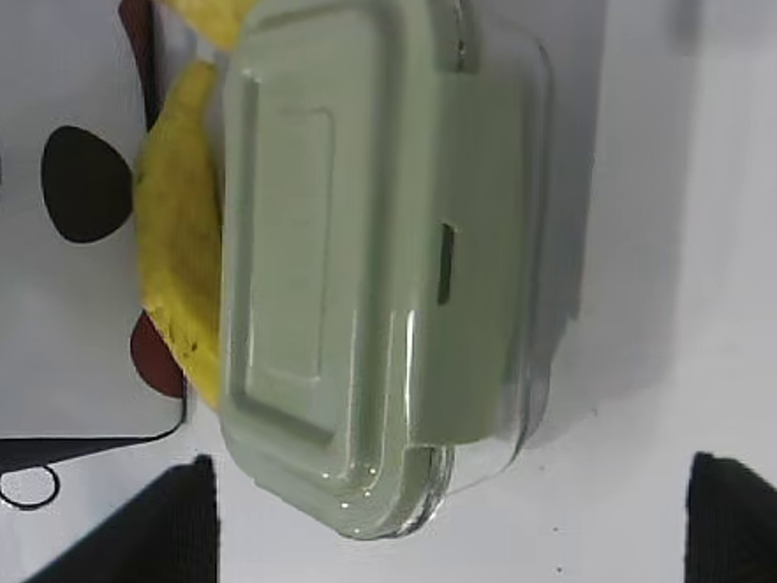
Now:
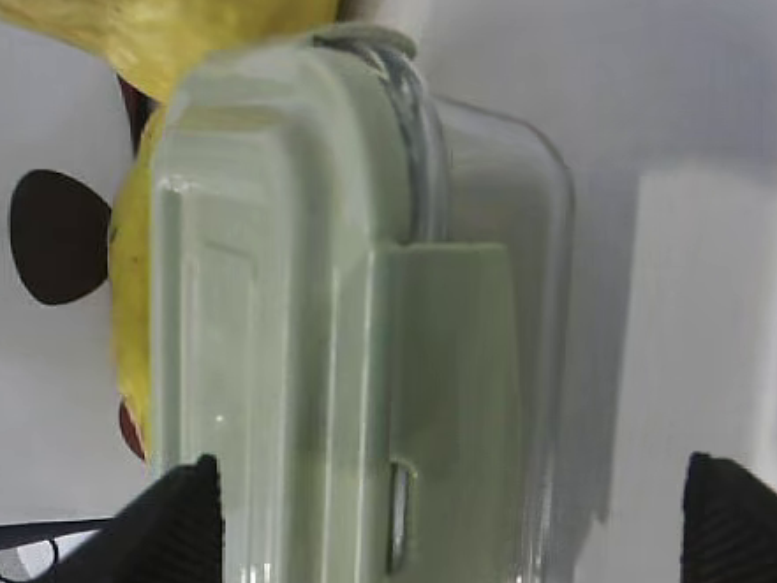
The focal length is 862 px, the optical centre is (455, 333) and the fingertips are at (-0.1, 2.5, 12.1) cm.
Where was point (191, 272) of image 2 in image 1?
[266, 138]
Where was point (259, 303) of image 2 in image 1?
[334, 145]
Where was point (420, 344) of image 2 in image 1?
[463, 145]
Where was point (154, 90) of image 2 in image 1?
[208, 31]
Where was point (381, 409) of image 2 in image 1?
[436, 186]
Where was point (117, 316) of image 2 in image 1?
[143, 244]
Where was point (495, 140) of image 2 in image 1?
[503, 39]
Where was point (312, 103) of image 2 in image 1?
out of view
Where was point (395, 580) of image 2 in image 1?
[444, 308]
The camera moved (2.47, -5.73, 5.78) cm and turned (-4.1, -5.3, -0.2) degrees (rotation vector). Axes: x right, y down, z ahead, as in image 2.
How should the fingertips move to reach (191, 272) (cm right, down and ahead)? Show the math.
Same point in image 1: (266, 138)
Lens distortion: small
With the camera's turn undone = (266, 138) rotated by (4.1, 5.3, 0.2) degrees = (346, 75)
Disparity in y = 75 - 272 = -197 px
Pixels from centre = 75 - 333 = -258 px
Depth = (focal length * move down - pixels from centre * move ahead) / disparity = (862 * (-5.73) - (-258) * 5.78) / (-197) = (-4939.26 - (-1491.24)) / (-197) = -3448.02 / (-197) = 17.5 cm
Right of the camera = (x - centre x) * depth / focal length = (191 - 455) * 17.5 / 862 = -5.4 cm
Down from the camera = (y - centre y) * depth / focal length = (272 - 333) * 17.5 / 862 = -1.2 cm
Offset = (right, down, depth) - fingertips = (-5.4, -1.2, 17.5) - (-0.1, 2.5, 12.1) = (-5.3, -3.7, 5.4) cm
Between the fingers? no
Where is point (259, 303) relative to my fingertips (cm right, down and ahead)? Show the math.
Same point in image 1: (334, 145)
Lens distortion: small
With the camera's turn undone = (334, 145) rotated by (4.1, 5.3, 0.2) degrees = (414, 81)
Disparity in y = 81 - 303 = -222 px
Pixels from centre = 81 - 333 = -252 px
Depth = (focal length * move down - pixels from centre * move ahead) / disparity = (862 * (-5.73) - (-252) * 5.78) / (-222) = (-4939.26 - (-1456.56)) / (-222) = -3482.7 / (-222) = 15.7 cm
Right of the camera = (x - centre x) * depth / focal length = (259 - 455) * 15.7 / 862 = -3.6 cm
Down from the camera = (y - centre y) * depth / focal length = (303 - 333) * 15.7 / 862 = -0.5 cm
Offset = (right, down, depth) - fingertips = (-3.6, -0.5, 15.7) - (-0.1, 2.5, 12.1) = (-3.5, -3.0, 3.6) cm
Between the fingers? no
